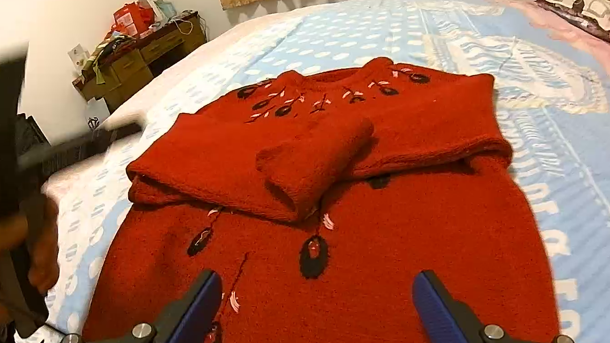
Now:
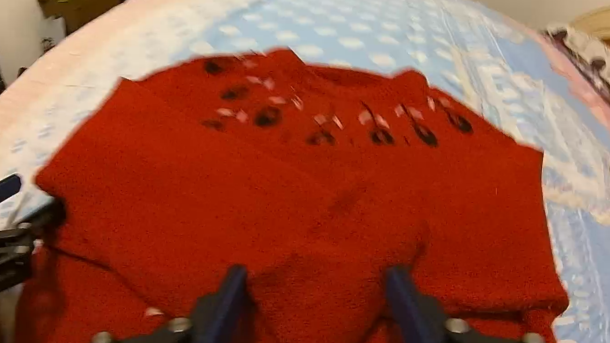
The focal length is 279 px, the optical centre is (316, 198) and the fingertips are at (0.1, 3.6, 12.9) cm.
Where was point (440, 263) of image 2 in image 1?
[390, 144]
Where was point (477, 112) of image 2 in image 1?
[438, 69]
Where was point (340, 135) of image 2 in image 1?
[329, 106]
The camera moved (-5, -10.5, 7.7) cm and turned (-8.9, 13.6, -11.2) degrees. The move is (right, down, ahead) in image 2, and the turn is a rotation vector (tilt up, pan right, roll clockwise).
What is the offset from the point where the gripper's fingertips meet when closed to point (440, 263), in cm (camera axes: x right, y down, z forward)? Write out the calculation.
Match in image 1: (390, 144)
Lens distortion: large, but it has little effect on this depth
Without the rotation = (390, 144) rotated by (8.9, -13.6, 11.2) degrees = (337, 110)
Shift in y = 110 − 263 = -153 px
Pixels from centre = 110 − 198 = -88 px
Depth = (focal length × move down − pixels from centre × move ahead) ÷ shift = (279 × (-10.5) − (-88) × 7.7) ÷ (-153) = (-2929.5 − (-677.6)) ÷ (-153) = -2251.9 ÷ (-153) = 14.7 cm
Right of the camera ≈ 7.2 cm
Down from the camera ≈ 3.8 cm
From the fingertips = (right, down, depth) − fingertips = (7.2, 3.8, 14.7) − (0.1, 3.6, 12.9) = (7.1, 0.2, 1.8) cm
Is that point where the fingertips would close? no
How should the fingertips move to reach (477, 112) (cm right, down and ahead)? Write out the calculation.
Match in image 1: (438, 69)
Lens distortion: large, but it has little effect on this depth
Without the rotation = (438, 69) rotated by (8.9, -13.6, 11.2) degrees = (398, 47)
Shift in x = 398 − 477 = -79 px
Pixels from centre = 398 − 316 = 82 px
Depth = (focal length × move right − pixels from centre × move ahead) ÷ shift = (279 × (-5) − 82 × 7.7) ÷ (-79) = (-1395 − 631.4) ÷ (-79) = -2026.4 ÷ (-79) = 25.7 cm
Right of the camera ≈ 17.6 cm
Down from the camera ≈ -9.3 cm
From the fingertips = (right, down, depth) − fingertips = (17.6, -9.3, 25.7) − (0.1, 3.6, 12.9) = (17.5, -12.9, 12.8) cm
Is that point where the fingertips would close? no
